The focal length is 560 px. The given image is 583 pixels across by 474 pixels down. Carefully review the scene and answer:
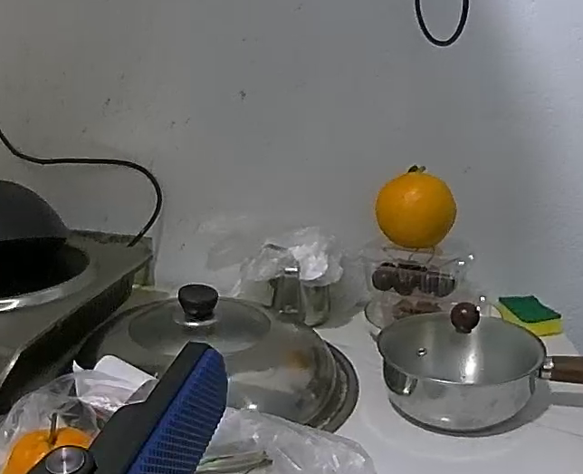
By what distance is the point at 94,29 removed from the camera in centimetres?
80.7

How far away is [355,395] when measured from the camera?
0.559 m

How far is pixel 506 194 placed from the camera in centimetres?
73.6

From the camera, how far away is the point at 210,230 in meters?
0.837

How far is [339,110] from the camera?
0.758 meters

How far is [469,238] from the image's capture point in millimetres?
761

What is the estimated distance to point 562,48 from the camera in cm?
67.1

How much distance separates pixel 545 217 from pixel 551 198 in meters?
0.029

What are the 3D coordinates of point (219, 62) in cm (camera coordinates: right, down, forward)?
(-11.1, -24.8, 77.8)

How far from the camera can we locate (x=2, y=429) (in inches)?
14.47

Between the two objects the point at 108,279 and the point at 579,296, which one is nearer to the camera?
the point at 108,279

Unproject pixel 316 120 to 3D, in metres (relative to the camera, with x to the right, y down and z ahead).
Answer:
(0.033, -0.162, 0.768)

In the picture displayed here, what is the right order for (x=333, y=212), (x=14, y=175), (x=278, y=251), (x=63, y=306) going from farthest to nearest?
(x=14, y=175) → (x=333, y=212) → (x=278, y=251) → (x=63, y=306)

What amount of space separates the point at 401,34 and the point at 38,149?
0.618 m

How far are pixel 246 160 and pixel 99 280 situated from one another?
27.9 cm

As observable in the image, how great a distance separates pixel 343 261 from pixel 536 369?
13.29 inches

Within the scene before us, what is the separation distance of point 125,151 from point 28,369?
419 millimetres

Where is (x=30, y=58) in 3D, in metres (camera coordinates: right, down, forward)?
(-0.458, -0.284, 0.842)

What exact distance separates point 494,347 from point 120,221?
59.6 cm

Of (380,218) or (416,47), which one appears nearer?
(380,218)

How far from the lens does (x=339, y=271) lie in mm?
715

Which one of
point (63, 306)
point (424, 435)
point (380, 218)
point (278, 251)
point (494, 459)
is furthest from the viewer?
point (278, 251)
